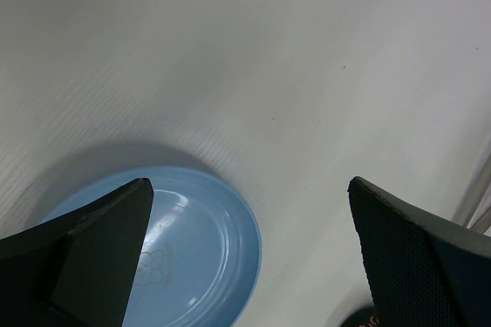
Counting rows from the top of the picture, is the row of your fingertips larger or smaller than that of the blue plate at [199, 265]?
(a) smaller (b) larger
a
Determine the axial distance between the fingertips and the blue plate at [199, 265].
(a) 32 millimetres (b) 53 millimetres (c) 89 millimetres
a
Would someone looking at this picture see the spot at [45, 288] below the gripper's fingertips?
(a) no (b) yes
b
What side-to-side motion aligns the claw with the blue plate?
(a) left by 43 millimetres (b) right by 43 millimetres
a
